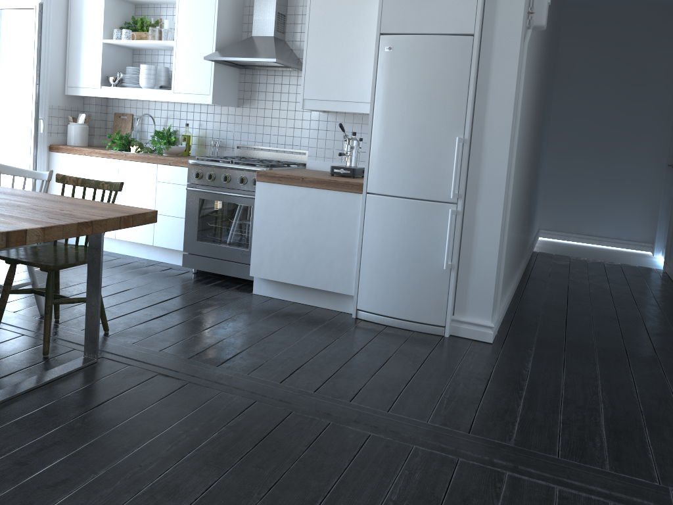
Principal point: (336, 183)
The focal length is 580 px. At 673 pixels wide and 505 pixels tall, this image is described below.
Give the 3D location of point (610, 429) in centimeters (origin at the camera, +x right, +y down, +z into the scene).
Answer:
(118, 106, 249)

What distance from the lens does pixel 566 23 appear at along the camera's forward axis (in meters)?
7.67

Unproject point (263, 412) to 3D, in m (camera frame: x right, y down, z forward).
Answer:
(-0.30, 0.95, 2.39)

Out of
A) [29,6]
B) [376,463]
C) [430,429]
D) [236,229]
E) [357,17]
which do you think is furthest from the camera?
[29,6]

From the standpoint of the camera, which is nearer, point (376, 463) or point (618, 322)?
point (376, 463)

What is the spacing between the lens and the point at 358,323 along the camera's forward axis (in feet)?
11.9

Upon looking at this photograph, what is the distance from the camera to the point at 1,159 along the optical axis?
14.7 m

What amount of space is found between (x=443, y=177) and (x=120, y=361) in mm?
2021

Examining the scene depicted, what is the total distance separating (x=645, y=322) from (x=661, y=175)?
3833mm

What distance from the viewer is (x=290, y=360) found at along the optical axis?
2.97 m

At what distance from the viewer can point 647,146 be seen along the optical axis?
7375 mm

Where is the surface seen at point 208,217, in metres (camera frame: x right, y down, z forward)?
(-0.96, 0.26, 4.36)

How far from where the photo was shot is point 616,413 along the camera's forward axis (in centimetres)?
265

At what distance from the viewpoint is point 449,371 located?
2981 millimetres

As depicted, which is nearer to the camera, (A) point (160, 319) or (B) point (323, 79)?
(A) point (160, 319)

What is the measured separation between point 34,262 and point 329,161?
2.30m

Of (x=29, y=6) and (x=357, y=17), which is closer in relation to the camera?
(x=357, y=17)

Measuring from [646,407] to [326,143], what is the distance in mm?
2724

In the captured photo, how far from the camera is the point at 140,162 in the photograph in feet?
16.0

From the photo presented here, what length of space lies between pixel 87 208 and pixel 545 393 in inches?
94.0

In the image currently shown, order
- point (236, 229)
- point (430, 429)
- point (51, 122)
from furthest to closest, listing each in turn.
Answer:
point (51, 122)
point (236, 229)
point (430, 429)

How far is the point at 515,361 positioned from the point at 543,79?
10.5 ft

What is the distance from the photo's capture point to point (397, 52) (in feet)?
11.6
